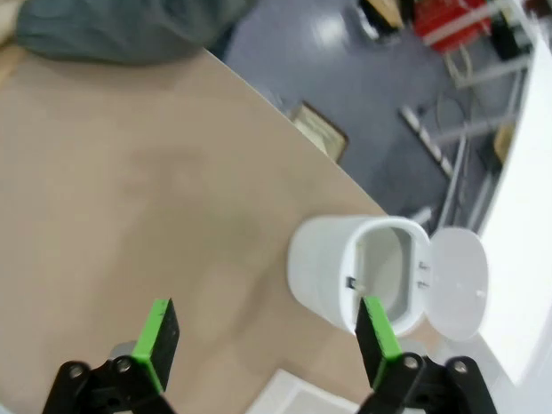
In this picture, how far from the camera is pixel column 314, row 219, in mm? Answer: 424
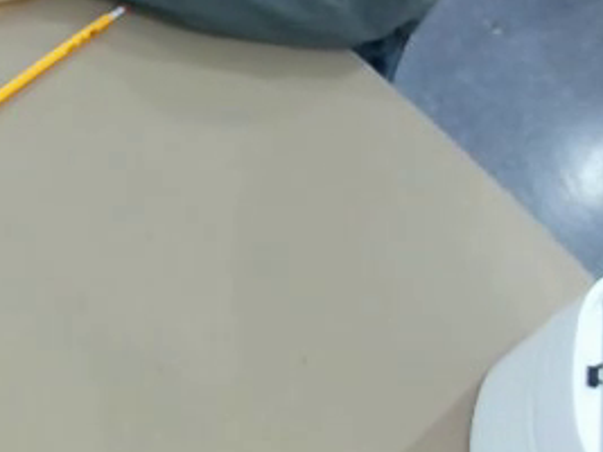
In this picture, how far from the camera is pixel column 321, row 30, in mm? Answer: 592
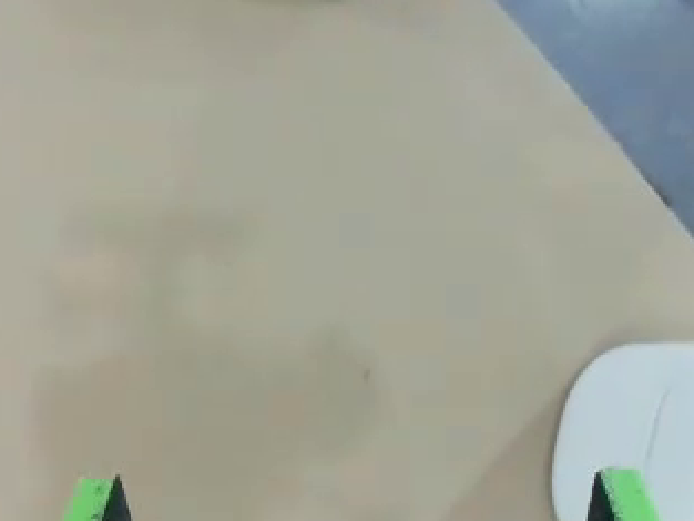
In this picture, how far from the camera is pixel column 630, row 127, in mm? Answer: 1526
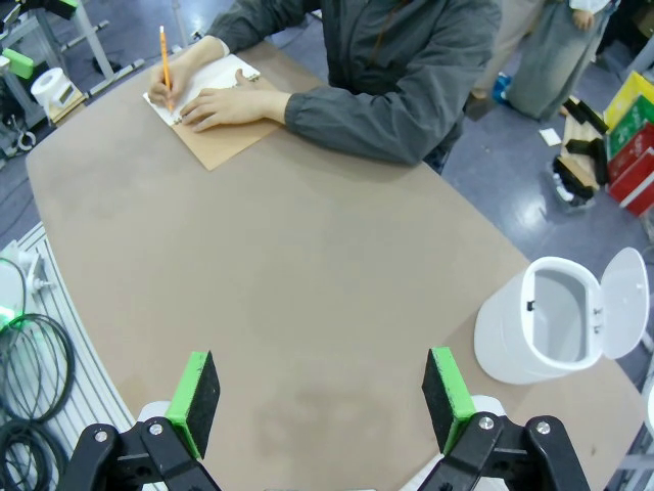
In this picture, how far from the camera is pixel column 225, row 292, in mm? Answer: 500
